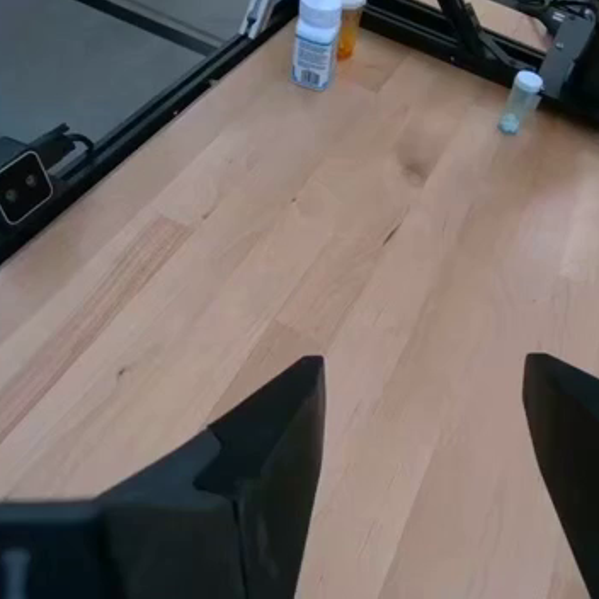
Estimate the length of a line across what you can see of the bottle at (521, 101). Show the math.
Real span ≈ 6.3 cm
Endpoints: (510, 133), (532, 74)
Span in pixels = √((532 - 510)² + (133 - 74)²) = 63 px
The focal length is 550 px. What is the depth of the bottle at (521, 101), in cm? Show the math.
Depth = focal length × real span / span in pixels = 550 × 6.3 / 63 = 55.0 cm
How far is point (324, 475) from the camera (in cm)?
34.4
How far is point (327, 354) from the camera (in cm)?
39.5
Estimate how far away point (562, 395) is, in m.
0.09
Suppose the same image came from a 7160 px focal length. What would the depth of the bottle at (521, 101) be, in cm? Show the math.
Depth = focal length × real span / span in pixels = 7160 × 6.3 / 63 = 716.0 cm
